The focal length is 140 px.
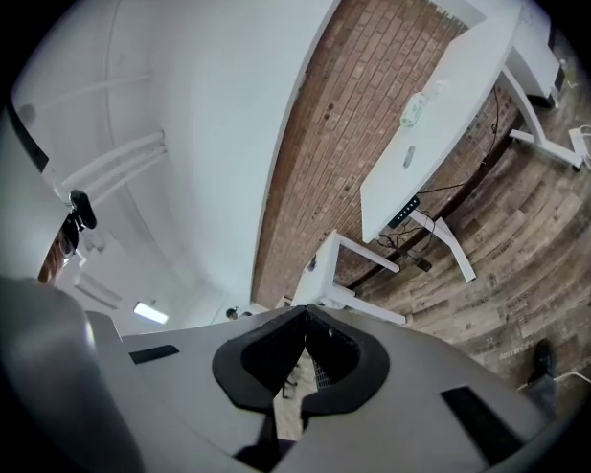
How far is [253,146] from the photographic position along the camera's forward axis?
91.2 centimetres

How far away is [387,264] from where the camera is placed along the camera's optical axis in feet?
3.829

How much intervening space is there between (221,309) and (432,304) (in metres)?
4.472

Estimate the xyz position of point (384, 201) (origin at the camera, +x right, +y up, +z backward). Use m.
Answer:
(0.357, 0.142, -0.514)

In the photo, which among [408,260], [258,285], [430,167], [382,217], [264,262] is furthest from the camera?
[258,285]

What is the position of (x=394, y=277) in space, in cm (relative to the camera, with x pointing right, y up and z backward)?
(95.2, -39.9, -120.1)

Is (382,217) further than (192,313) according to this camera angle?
No

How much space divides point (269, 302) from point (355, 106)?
3797 millimetres

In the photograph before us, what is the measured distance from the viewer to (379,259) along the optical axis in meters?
1.163

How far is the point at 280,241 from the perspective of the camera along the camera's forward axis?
170.1cm

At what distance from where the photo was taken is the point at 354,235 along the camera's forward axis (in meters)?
1.270

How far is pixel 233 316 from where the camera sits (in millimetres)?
2652

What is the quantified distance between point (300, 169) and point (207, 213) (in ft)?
4.174

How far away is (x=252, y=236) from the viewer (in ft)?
5.207

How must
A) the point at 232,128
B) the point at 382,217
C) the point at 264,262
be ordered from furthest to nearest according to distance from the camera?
the point at 264,262 → the point at 232,128 → the point at 382,217

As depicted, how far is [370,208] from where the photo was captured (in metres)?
0.629

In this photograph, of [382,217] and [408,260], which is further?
[408,260]

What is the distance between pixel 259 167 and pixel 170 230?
227.2cm

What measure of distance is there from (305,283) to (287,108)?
1.367m

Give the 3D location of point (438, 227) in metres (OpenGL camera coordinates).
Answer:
(0.828, 0.053, -0.622)

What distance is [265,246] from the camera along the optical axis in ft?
6.115

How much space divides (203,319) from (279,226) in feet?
12.437

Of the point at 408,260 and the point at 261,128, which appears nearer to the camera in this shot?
the point at 261,128
